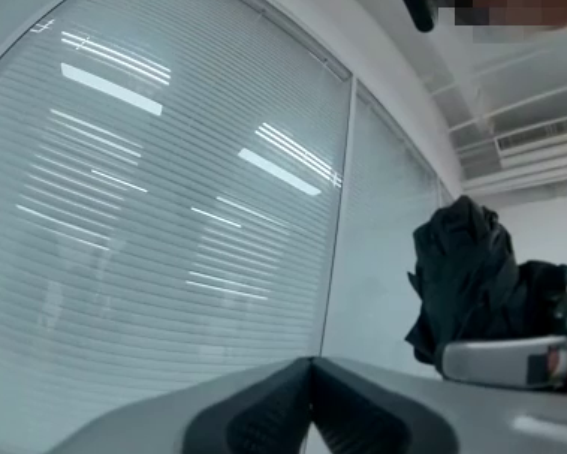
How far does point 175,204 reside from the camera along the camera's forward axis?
2.070 feet

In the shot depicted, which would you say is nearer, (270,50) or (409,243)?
(270,50)

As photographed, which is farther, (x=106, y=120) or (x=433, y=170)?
(x=433, y=170)

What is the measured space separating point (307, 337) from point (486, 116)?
3546 mm

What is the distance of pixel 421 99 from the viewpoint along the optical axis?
2.191m

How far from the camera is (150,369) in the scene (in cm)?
50.1

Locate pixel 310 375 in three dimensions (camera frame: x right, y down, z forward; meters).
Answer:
(0.012, 0.068, 0.091)

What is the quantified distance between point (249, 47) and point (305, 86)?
33.2cm

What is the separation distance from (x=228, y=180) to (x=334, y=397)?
0.727 metres

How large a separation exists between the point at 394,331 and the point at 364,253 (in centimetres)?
53.4

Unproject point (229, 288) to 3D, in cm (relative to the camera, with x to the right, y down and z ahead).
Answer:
(-16.9, 18.9, 67.6)

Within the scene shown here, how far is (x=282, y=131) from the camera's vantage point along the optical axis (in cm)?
91.3

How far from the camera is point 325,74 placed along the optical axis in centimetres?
118.7

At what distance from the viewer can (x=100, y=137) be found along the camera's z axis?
0.536 metres

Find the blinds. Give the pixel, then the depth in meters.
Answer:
[112,210], 0.531 meters

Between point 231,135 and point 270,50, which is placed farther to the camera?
point 270,50

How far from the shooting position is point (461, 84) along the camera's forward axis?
207.6 cm

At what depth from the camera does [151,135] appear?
2.032ft
